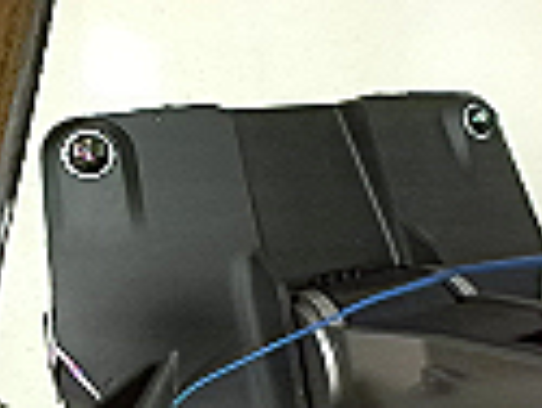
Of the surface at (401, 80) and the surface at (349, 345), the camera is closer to the surface at (349, 345).
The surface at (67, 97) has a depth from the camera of 0.687 m.
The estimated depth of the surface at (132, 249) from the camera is 0.396 m.
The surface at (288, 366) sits 0.359 m from the camera.
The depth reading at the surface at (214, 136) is 0.456 m.
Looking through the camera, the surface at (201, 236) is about 0.417 m away.
